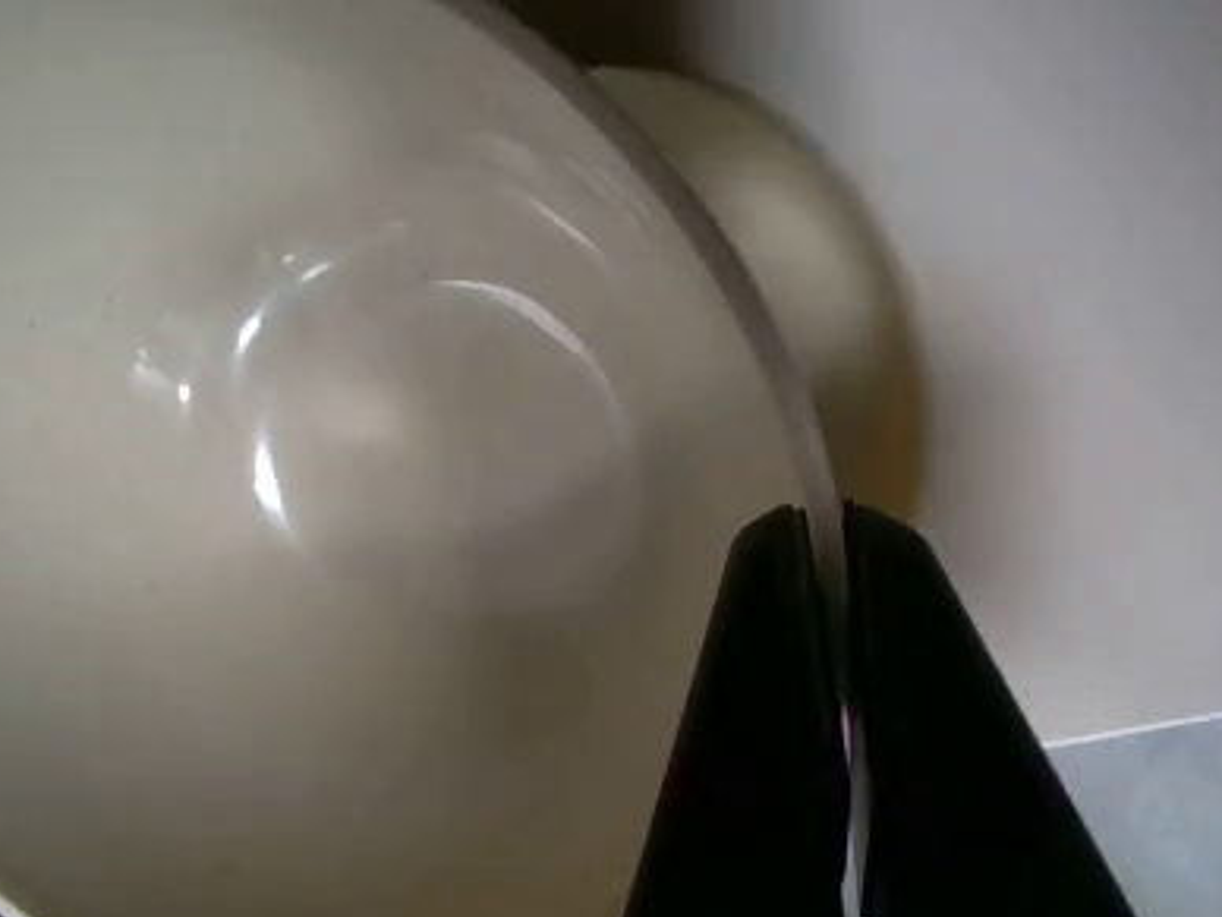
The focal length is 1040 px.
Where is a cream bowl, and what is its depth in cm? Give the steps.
Position in the image: (770, 206)
Edge pixels: (692, 76), (927, 472)
Size in the image = sqrt((927 - 692)^2 + (472 - 76)^2) = 460 px
True size: about 9.8 cm
Distance from the camera = focal length * true size / size in the image = 1040 * 9.8 / 460 = 22.2 cm
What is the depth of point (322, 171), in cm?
15.6
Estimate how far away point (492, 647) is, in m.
0.189
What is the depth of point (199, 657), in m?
0.185
